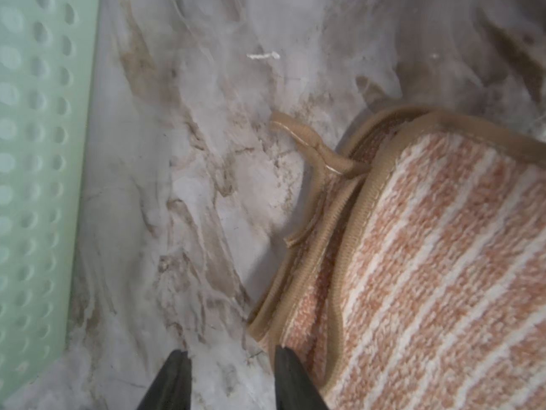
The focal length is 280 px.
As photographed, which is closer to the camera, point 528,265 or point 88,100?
point 528,265

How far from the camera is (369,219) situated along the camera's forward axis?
13.9 centimetres

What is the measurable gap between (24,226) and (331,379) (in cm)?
17.2

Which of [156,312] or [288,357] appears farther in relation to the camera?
[156,312]

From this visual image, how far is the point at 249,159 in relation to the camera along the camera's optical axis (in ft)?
0.496

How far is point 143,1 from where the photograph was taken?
0.486 feet

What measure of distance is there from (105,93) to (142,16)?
0.047m

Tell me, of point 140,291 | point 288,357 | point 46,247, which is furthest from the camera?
point 140,291

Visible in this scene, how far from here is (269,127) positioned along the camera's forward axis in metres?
0.148

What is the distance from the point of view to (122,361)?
0.590ft

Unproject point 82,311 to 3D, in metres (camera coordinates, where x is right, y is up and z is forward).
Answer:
(-0.130, -0.068, 0.179)

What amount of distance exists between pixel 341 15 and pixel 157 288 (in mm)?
171

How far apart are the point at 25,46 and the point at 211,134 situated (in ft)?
0.299

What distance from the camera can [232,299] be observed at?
16.3cm

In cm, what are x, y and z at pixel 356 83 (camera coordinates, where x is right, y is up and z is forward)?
(3.9, 5.4, 14.0)

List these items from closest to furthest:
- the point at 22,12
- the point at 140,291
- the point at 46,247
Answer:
the point at 22,12
the point at 46,247
the point at 140,291

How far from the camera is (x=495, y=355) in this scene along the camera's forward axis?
137mm

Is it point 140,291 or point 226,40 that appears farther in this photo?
point 140,291

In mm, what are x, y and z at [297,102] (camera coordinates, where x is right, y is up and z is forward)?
(11, 49, 144)

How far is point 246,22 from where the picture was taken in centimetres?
14.3

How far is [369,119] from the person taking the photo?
0.457ft

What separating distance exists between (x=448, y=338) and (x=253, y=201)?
0.107 m

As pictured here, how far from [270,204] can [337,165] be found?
3.9cm
